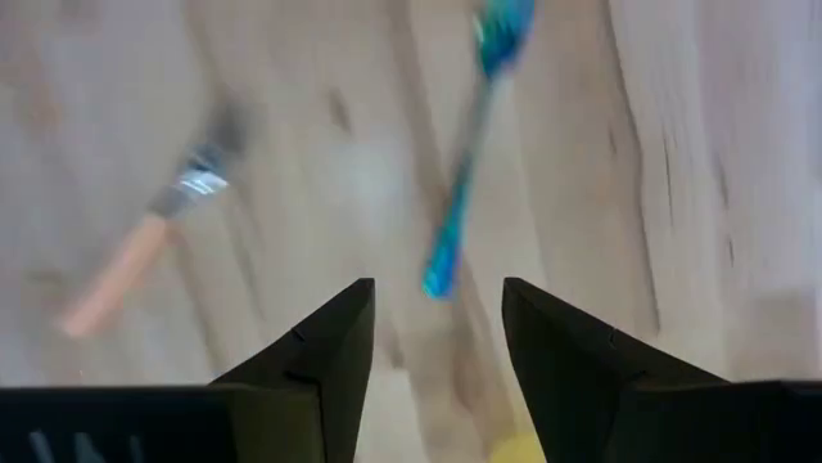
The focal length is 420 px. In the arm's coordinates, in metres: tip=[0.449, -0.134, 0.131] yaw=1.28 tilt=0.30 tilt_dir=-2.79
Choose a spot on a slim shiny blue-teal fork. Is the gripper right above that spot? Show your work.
Slim shiny blue-teal fork: pixel (448, 237)
Spot straight below the gripper: (471, 235)
Error right in the image ≈ -0.012 m
Error up in the image ≈ -0.001 m
Image right, in the arm's axes = (cos(yaw), sin(yaw)) = (cos(1.28), sin(1.28)) = (0.287, 0.958)
Image up, in the arm's axes = (-sin(yaw), cos(yaw)) = (-0.958, 0.287)
Move = error right · image right + error up · image up = -0.012 · (0.287, 0.958) + (-0.001) · (-0.958, 0.287) = (-0.002, -0.012) m
Goal = tip + move = (0.449, -0.134) + (-0.002, -0.012) = (0.447, -0.146) m
Distance to move = √((-0.002)² + (-0.012)²) = 0.012 m
Lined up (within 0.02 m)? 0.012 < 0.02, so yes
